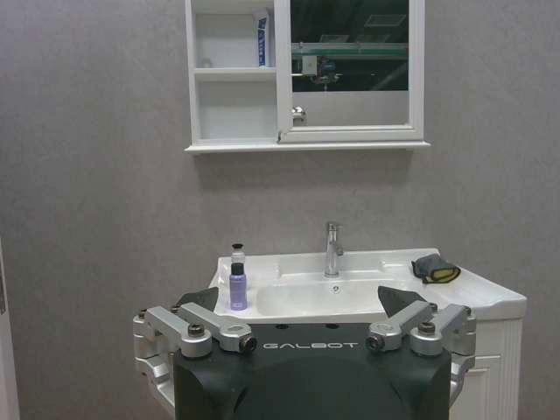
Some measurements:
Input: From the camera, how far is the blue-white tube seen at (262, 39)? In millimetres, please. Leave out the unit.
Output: 1131
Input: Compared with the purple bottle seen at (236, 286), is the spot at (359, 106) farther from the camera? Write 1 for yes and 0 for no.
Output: 1
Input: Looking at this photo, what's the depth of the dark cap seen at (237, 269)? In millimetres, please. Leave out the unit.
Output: 884
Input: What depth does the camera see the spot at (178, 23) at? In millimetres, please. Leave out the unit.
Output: 1135
